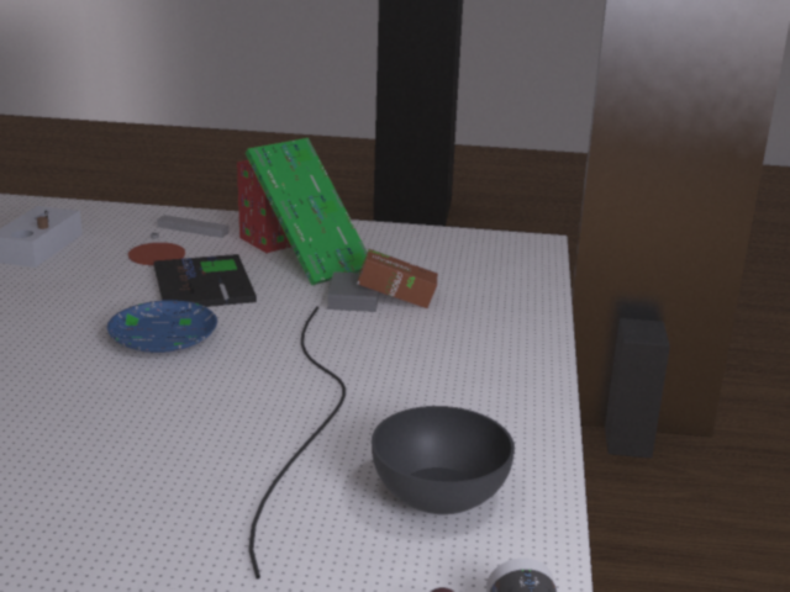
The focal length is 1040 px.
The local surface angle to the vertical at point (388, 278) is 0°.
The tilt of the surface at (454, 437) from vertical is 27°.
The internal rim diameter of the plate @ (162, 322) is 14.2 cm.
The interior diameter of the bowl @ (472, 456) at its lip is 14.3 cm.
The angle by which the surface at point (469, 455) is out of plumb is 40°.
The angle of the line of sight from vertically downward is 66°.
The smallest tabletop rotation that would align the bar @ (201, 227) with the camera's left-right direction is 19°.
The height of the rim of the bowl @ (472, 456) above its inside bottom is 5.9 cm.
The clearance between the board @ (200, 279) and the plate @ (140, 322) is 0.9 cm.
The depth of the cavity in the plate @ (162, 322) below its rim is 1.5 cm.
